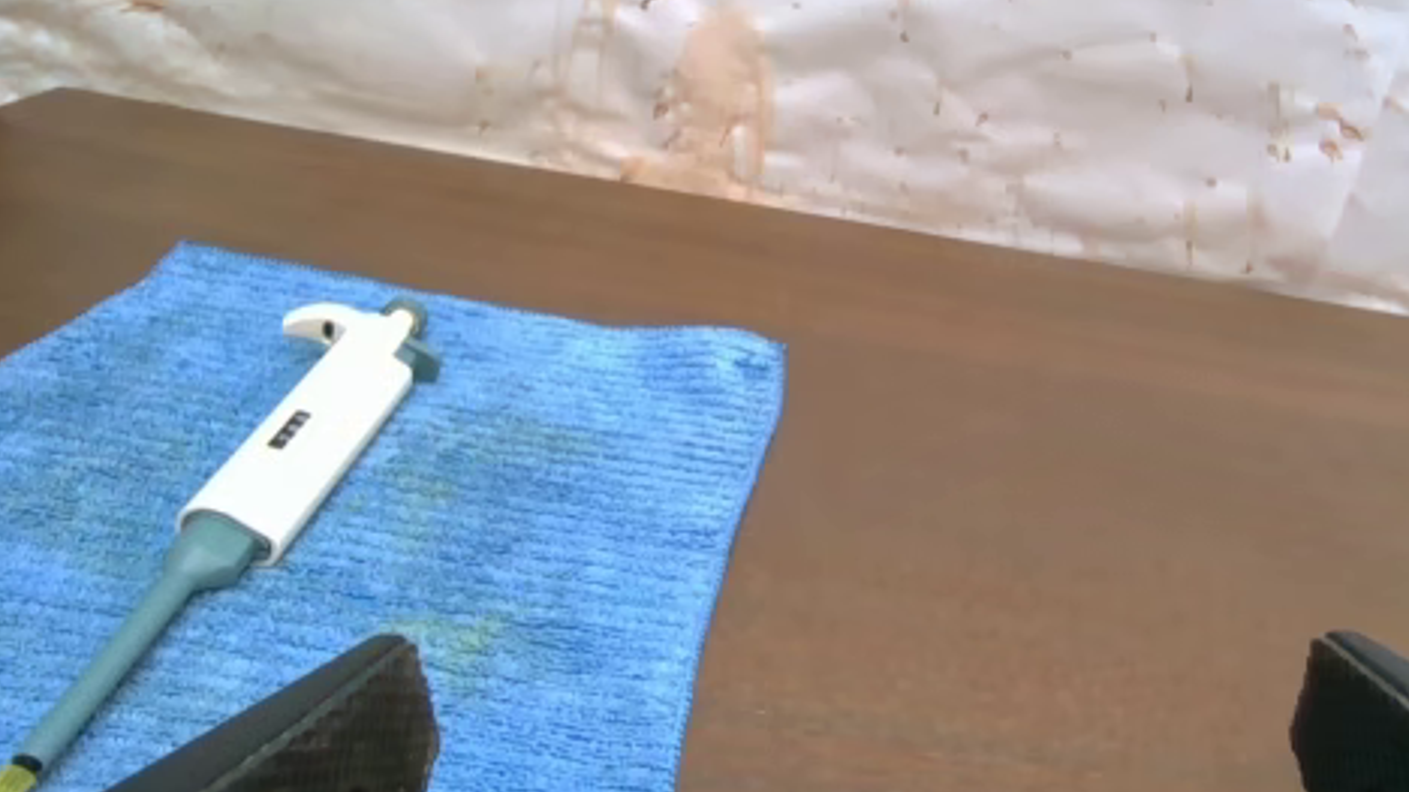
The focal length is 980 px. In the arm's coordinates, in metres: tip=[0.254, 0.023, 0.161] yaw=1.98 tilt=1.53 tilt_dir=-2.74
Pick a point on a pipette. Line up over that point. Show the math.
Pipette: at (242, 516)
Going straight down, the gripper lands: below the picture
Error right in the picture ≈ -0.177 m
Error up in the picture ≈ 0.157 m
Picture right, in the arm's axes = (cos(yaw), sin(yaw)) = (cos(1.98), sin(1.98)) = (-0.398, 0.917)
Picture up, in the arm's axes = (-sin(yaw), cos(yaw)) = (-0.917, -0.398)
Move = error right * picture right + error up * picture up = -0.177 * (-0.398, 0.917) + 0.157 * (-0.917, -0.398) = (-0.074, -0.225) m
Target = tip + move = (0.254, 0.023) + (-0.074, -0.225) = (0.180, -0.202) m
Distance to move = sqrt((-0.074)^2 + (-0.225)^2) = 0.237 m
Already lined up (within 0.02 m)? 0.237 >= 0.02, so no
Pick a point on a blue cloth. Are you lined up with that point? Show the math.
Blue cloth: at (516, 540)
Going straight down, the gripper lands: below the picture
Error right in the picture ≈ -0.100 m
Error up in the picture ≈ 0.185 m
Picture right, in the arm's axes = (cos(yaw), sin(yaw)) = (cos(1.98), sin(1.98)) = (-0.398, 0.917)
Picture up, in the arm's axes = (-sin(yaw), cos(yaw)) = (-0.917, -0.398)
Move = error right * picture right + error up * picture up = -0.100 * (-0.398, 0.917) + 0.185 * (-0.917, -0.398) = (-0.130, -0.165) m
Target = tip + move = (0.254, 0.023) + (-0.130, -0.165) = (0.124, -0.142) m
Distance to move = sqrt((-0.130)^2 + (-0.165)^2) = 0.210 m
Lined up (within 0.02 m)? 0.210 >= 0.02, so no
